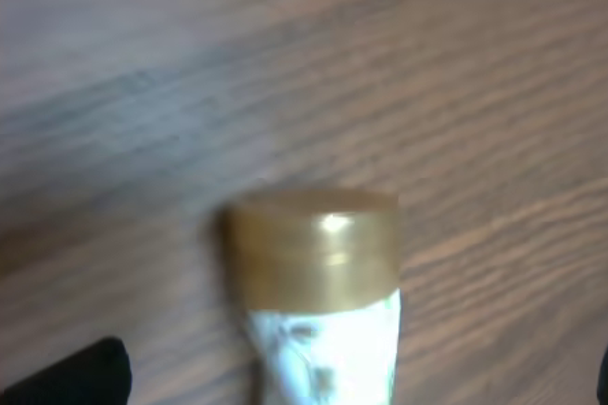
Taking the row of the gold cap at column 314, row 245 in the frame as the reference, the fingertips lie below it.
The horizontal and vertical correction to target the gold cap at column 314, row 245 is 0.01 meters left and 0.01 meters up.
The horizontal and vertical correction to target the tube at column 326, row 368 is 0.01 meters left and 0.02 meters down.
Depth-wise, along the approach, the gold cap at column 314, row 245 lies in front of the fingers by 0.03 meters.
